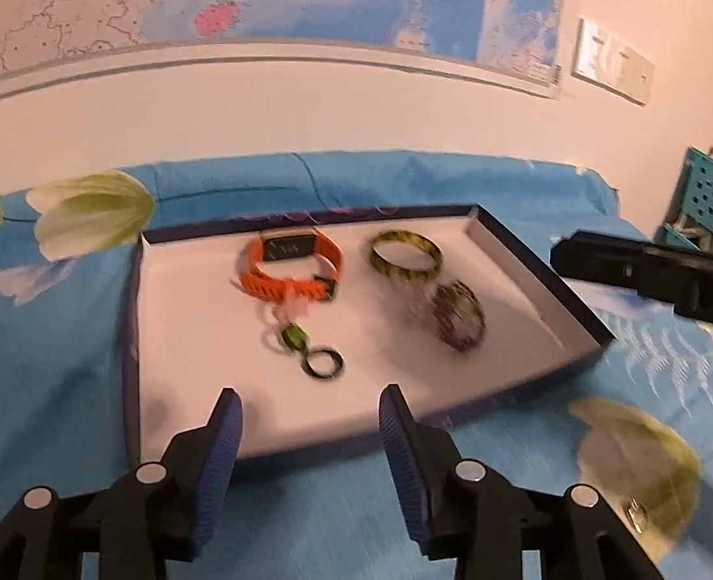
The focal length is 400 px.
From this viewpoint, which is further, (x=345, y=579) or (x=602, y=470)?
(x=602, y=470)

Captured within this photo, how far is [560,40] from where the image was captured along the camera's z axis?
0.394 metres

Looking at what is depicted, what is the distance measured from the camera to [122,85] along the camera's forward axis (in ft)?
0.856

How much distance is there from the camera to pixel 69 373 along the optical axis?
0.181 metres

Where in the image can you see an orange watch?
(291, 267)

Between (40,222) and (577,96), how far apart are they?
2.206 ft

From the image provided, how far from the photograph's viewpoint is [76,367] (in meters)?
0.186

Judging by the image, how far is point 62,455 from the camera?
0.143m

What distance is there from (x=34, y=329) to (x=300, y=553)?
0.217m

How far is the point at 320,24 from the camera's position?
0.980 feet

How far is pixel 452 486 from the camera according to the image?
0.248 ft

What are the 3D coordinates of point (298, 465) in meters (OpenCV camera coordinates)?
(-0.024, 0.078, 0.163)

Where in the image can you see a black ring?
(323, 365)

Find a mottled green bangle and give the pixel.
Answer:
(405, 257)

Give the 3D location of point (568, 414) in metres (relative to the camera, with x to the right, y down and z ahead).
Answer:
(0.137, 0.077, 0.219)

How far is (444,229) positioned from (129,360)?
0.940 feet

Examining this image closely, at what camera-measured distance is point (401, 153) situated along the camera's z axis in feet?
1.337

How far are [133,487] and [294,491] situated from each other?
113 millimetres

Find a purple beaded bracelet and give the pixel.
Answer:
[461, 315]

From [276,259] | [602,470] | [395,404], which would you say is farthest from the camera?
[276,259]

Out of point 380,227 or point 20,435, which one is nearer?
point 20,435

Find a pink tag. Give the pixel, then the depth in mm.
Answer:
(293,308), 247 mm
